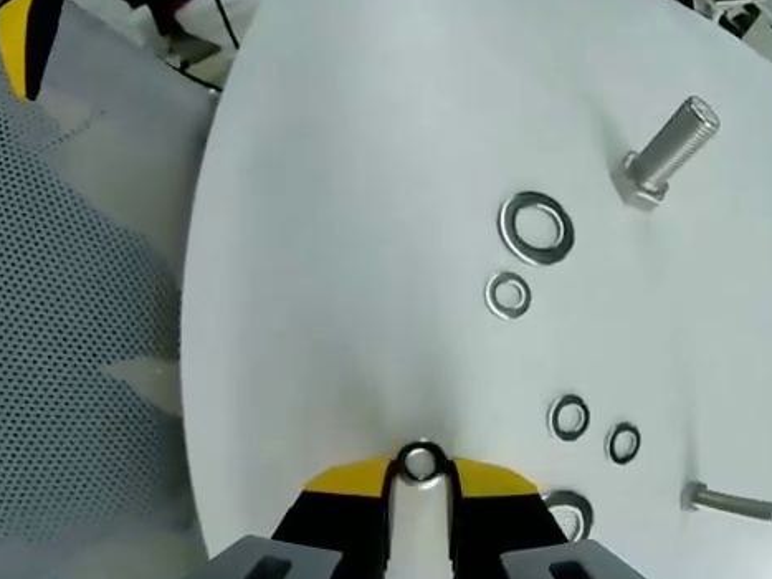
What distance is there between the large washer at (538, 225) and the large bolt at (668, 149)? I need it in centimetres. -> 7 cm
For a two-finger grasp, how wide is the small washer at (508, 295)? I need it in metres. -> 0.02 m
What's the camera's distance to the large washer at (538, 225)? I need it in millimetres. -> 141 mm
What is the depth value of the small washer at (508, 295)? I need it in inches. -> 5 in
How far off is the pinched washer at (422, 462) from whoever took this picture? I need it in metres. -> 0.12 m
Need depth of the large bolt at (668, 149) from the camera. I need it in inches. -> 4 in
